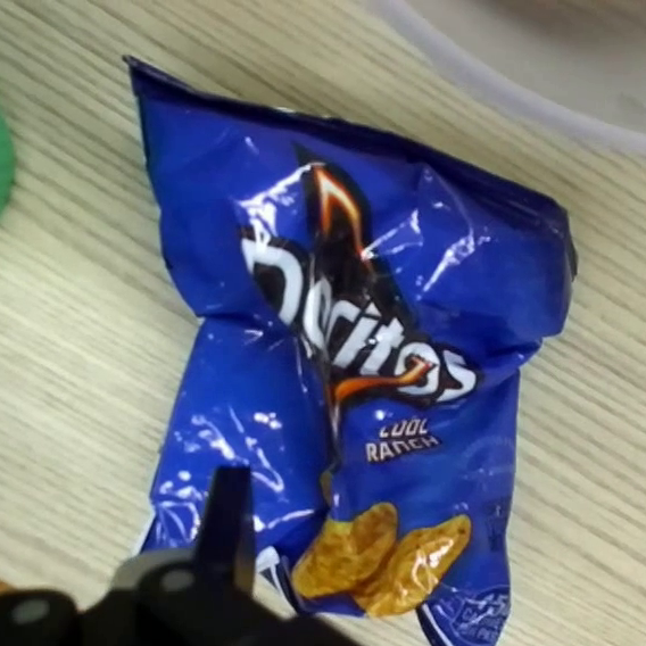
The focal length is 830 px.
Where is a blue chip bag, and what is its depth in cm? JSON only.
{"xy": [372, 265], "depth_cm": 18.5}
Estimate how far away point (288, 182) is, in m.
0.178
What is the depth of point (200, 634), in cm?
10.0
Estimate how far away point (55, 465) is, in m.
0.246
